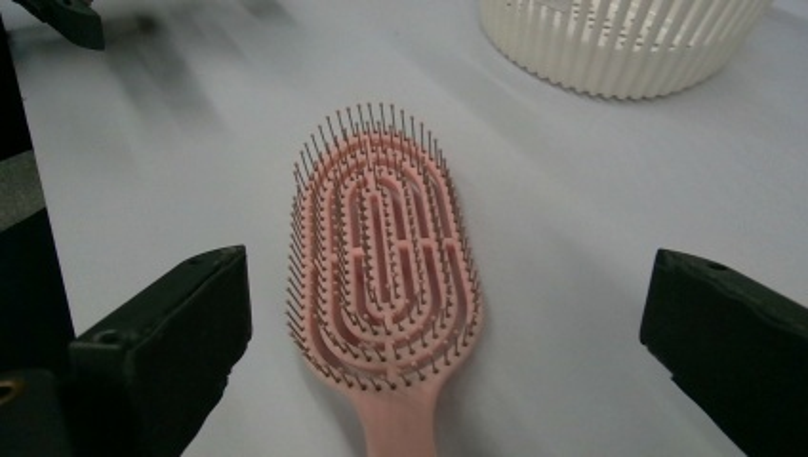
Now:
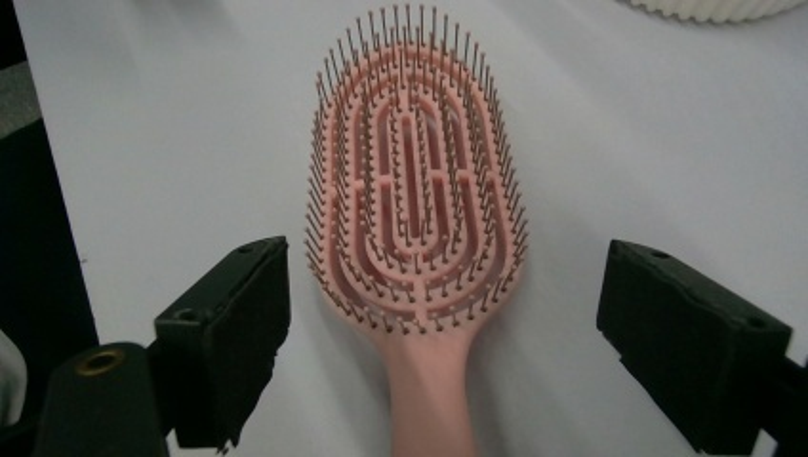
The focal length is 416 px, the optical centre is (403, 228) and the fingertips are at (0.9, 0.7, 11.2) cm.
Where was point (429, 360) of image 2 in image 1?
[400, 414]
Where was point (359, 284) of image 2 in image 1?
[336, 348]
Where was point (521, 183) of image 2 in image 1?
[475, 248]
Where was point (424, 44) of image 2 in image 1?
[385, 133]
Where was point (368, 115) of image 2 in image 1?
[340, 196]
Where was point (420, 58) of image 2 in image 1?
[383, 144]
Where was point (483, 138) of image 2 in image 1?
[442, 209]
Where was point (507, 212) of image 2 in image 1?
[466, 273]
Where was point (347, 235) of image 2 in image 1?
[325, 304]
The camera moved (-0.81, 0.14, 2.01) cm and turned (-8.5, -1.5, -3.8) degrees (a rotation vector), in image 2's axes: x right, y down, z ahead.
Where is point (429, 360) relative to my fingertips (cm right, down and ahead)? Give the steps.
Match in image 1: (400, 414)
Lens distortion: small
Corrected for the turn = (400, 414) rotated by (8.5, 1.5, 3.8) degrees = (401, 344)
Shift in x = 401 - 429 = -28 px
Pixels from centre = 401 - 403 = -2 px
Depth = (focal length * move right - pixels from centre * move ahead) / shift = (416 * (-0.81) - (-2) * 2.01) / (-28) = (-336.96 - (-4.02)) / (-28) = -332.94 / (-28) = 11.9 cm
Right of the camera = (x - centre x) * depth / focal length = (429 - 403) * 11.9 / 416 = 0.7 cm
Down from the camera = (y - centre y) * depth / focal length = (360 - 228) * 11.9 / 416 = 3.8 cm
From the fingertips = (right, down, depth) - fingertips = (0.7, 3.8, 11.9) - (0.9, 0.7, 11.2) = (-0.2, 3.1, 0.7) cm
Would the fingertips close on that exact spot? no
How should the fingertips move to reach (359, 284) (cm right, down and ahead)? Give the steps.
Match in image 1: (336, 348)
Lens distortion: small
Corrected for the turn = (336, 348) rotated by (8.5, 1.5, 3.8) degrees = (343, 279)
Shift in x = 343 - 359 = -16 px
Pixels from centre = 343 - 403 = -60 px
Depth = (focal length * move right - pixels from centre * move ahead) / shift = (416 * (-0.81) - (-60) * 2.01) / (-16) = (-336.96 - (-120.6)) / (-16) = -216.36 / (-16) = 13.5 cm
Right of the camera = (x - centre x) * depth / focal length = (359 - 403) * 13.5 / 416 = -1.4 cm
Down from the camera = (y - centre y) * depth / focal length = (284 - 228) * 13.5 / 416 = 1.8 cm
From the fingertips = (right, down, depth) - fingertips = (-1.4, 1.8, 13.5) - (0.9, 0.7, 11.2) = (-2.3, 1.1, 2.3) cm
Would the fingertips close on that exact spot? no
